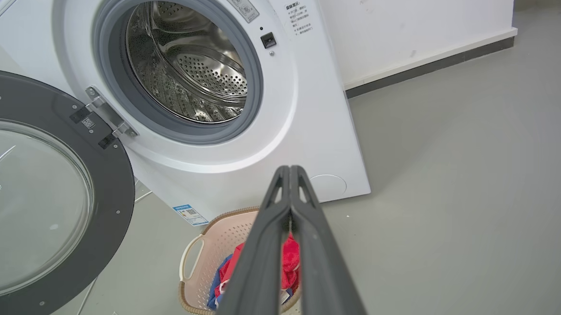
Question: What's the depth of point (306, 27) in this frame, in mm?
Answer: Close to 380 millimeters.

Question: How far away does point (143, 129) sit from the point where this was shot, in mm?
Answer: The camera is 586 millimeters from point (143, 129).

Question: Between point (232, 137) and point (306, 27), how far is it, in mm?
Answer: They're about 295 millimeters apart.

